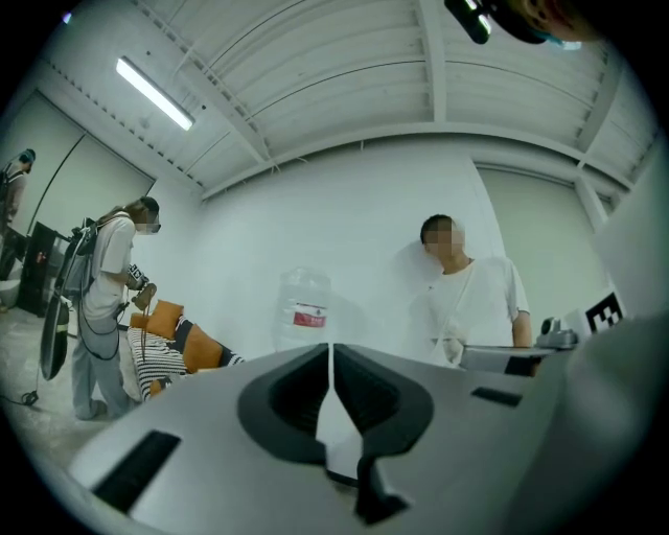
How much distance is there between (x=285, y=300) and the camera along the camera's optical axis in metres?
0.728

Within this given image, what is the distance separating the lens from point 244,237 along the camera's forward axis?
154.7 cm

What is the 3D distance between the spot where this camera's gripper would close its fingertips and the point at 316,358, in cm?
2.9

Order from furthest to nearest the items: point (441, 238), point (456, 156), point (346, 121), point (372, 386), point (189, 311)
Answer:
point (189, 311) → point (346, 121) → point (456, 156) → point (441, 238) → point (372, 386)

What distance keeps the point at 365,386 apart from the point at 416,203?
3.834 ft

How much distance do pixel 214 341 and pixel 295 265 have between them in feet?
3.078

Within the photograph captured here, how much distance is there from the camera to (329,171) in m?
1.403

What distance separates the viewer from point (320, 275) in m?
0.783

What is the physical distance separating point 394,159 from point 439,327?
135.2 centimetres

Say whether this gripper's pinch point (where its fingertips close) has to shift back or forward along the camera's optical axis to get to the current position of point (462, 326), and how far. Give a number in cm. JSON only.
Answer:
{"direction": "forward", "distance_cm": 37.5}

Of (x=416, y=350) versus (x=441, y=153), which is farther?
(x=441, y=153)

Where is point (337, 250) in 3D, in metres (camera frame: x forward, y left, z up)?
(1.072, -0.020, 0.117)

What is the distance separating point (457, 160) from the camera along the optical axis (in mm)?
947

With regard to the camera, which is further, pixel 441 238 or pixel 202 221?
pixel 202 221

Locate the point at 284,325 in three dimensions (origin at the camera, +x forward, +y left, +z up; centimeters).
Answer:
(68.9, 22.9, -27.1)

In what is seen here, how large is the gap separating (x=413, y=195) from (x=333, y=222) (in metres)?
0.613

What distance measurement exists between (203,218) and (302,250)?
96.83 inches

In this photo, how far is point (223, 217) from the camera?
1.928m

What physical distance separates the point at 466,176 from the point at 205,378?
1536 mm

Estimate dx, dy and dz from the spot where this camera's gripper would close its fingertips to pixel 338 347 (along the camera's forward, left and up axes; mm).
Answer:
(-12, 5, 0)

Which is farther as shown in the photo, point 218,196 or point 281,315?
point 218,196

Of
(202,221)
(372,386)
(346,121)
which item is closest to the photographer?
(372,386)

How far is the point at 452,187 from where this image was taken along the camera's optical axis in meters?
0.902

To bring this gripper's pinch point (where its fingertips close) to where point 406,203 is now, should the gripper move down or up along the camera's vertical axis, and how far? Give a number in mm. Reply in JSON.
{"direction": "up", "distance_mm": 502}

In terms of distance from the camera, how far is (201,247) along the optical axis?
191.6 centimetres

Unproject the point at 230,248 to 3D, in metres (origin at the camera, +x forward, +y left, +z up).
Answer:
(1.587, 1.172, 0.217)

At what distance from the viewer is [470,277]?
53.1 centimetres
